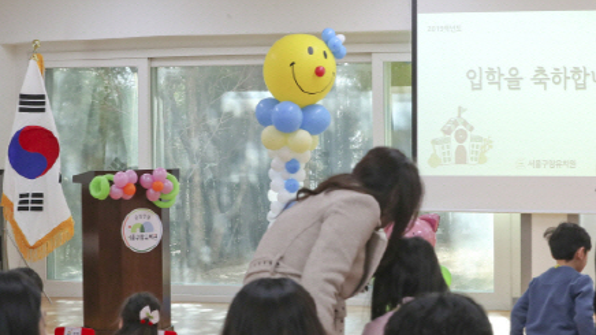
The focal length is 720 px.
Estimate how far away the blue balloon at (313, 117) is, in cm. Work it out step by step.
Edge pixels: (302, 119), (331, 119)
True size ≈ 21.2 cm
Apparent size = 331 − 302 = 29 px
Depth = focal length × true size / apparent size = 720 × 21.2 / 29 = 526.3 cm
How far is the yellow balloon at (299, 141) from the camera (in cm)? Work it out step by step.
Edge pixels: (287, 141), (312, 141)
True size ≈ 18.7 cm
Apparent size = 312 − 287 = 25 px
Depth = focal length × true size / apparent size = 720 × 18.7 / 25 = 538.6 cm
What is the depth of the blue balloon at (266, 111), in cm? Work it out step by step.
Edge pixels: (271, 97), (262, 125)
True size ≈ 22.2 cm
Apparent size = √((271 − 262)² + (125 − 97)²) = 29 px
Depth = focal length × true size / apparent size = 720 × 22.2 / 29 = 551.2 cm
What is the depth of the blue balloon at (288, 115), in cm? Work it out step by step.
Edge pixels: (286, 100), (286, 133)
True size ≈ 23.3 cm
Apparent size = 133 − 100 = 33 px
Depth = focal length × true size / apparent size = 720 × 23.3 / 33 = 508.4 cm
